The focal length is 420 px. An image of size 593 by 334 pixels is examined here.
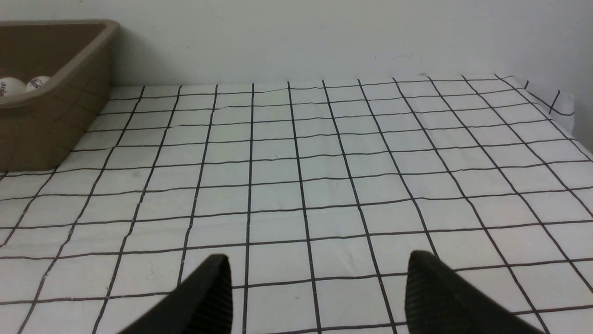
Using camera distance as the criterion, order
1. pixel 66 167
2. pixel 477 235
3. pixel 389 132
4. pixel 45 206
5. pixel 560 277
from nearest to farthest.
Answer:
pixel 560 277 < pixel 477 235 < pixel 45 206 < pixel 66 167 < pixel 389 132

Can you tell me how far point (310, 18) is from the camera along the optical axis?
0.544 meters

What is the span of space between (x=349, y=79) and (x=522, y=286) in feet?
1.226

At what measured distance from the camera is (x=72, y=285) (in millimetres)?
308

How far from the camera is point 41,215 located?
0.370 metres

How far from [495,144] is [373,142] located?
0.427ft

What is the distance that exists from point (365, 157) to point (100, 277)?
0.266m

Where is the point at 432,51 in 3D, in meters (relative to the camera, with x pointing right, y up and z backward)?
(0.174, 0.168, -0.579)

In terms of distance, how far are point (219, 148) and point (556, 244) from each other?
33.0 centimetres

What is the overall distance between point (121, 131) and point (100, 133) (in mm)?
22

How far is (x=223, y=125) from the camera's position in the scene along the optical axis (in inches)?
19.55

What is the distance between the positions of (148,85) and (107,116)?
9.3 cm

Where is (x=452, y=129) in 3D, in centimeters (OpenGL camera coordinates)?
(16.9, 5.1, -48.4)

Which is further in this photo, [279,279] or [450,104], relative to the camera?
[450,104]

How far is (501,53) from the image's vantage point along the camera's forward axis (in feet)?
1.922

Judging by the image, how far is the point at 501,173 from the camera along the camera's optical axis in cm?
41.5

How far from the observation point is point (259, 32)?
21.75 inches

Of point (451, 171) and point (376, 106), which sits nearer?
point (451, 171)

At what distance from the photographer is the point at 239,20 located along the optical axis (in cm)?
54.2

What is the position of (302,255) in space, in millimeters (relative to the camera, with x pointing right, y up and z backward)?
(-2, -64, -331)

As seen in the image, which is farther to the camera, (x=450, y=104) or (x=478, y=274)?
(x=450, y=104)

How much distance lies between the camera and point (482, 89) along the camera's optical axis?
1.852 feet

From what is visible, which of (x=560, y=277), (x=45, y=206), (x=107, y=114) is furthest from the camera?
(x=107, y=114)
